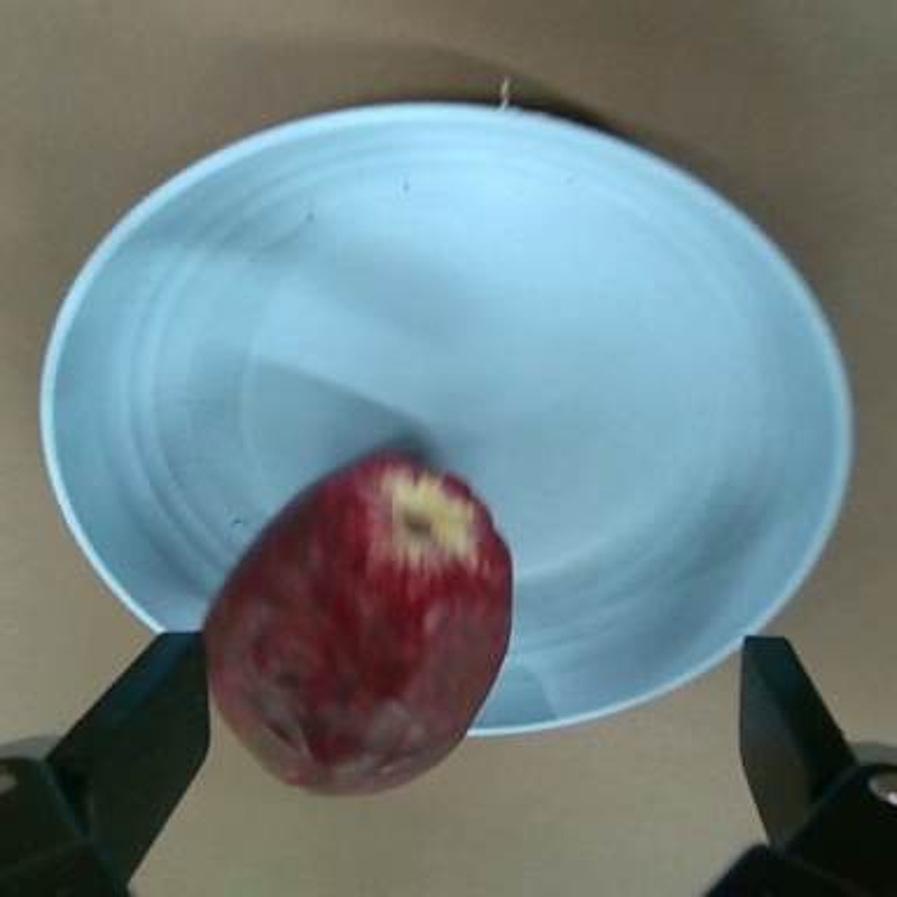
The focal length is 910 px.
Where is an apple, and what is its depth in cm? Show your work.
Pixel: (363, 620)
Edge pixels: (251, 748), (487, 511)
Size in pixels = √((487 - 251)² + (748 - 511)²) = 334 px
True size ≈ 7.4 cm
Depth = focal length · true size / size in pixels = 910 · 7.4 / 334 = 20.2 cm
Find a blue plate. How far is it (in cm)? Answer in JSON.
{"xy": [711, 360], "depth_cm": 23.8}
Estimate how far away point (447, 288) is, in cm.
22.8
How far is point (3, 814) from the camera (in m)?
0.100
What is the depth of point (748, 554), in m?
0.258
